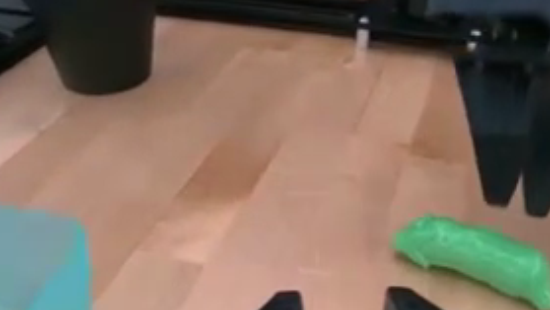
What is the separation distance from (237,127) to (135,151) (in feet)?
0.28

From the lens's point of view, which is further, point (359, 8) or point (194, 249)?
point (359, 8)

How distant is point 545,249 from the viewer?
0.39 metres

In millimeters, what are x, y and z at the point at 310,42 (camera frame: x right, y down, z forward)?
(36, -113, 662)

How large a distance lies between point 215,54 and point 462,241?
362mm

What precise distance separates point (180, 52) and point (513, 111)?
39.9cm

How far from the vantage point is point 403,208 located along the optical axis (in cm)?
42.4

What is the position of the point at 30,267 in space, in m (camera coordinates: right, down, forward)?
(-0.122, 0.056, 0.314)

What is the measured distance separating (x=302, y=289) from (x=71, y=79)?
31.2 cm

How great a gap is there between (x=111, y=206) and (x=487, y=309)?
0.25 m

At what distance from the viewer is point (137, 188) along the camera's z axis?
1.454 ft

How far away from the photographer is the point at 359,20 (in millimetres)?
654

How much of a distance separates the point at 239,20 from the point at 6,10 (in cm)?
280.8

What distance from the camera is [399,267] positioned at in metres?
0.37

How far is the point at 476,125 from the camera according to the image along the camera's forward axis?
325 mm

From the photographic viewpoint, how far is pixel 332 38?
2.205 ft

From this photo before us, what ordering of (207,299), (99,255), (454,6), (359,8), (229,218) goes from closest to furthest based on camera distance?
(454,6) < (207,299) < (99,255) < (229,218) < (359,8)

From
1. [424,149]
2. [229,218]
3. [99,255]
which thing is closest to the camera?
[99,255]

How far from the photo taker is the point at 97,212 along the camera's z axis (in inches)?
16.56

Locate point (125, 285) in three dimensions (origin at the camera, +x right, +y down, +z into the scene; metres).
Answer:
(-0.086, 0.075, 0.360)

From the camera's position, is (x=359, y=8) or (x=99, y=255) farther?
(x=359, y=8)

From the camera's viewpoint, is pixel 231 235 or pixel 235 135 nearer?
pixel 231 235

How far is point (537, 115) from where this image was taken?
311 mm
